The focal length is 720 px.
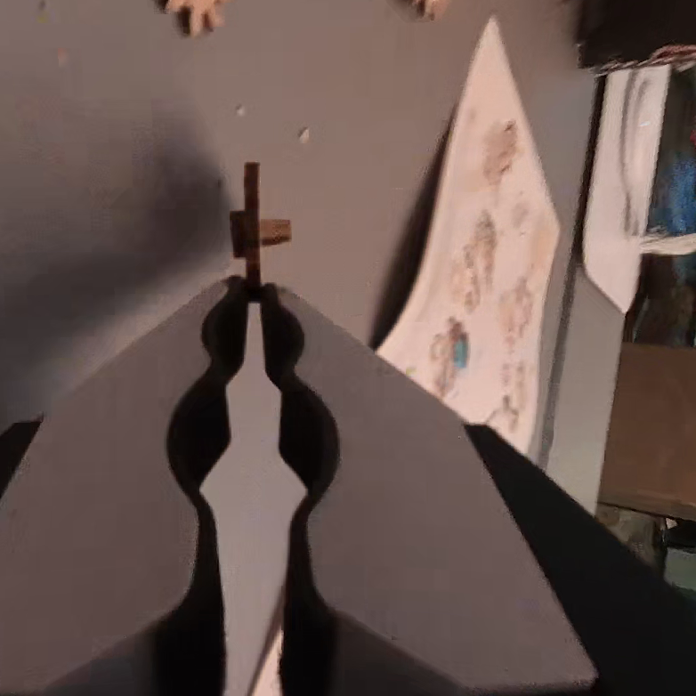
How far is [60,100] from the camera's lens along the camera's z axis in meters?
0.122

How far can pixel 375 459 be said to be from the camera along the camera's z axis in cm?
9.0

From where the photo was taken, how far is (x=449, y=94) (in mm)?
262

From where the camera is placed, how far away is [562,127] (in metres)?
0.381

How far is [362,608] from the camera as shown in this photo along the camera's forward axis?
2.83 inches
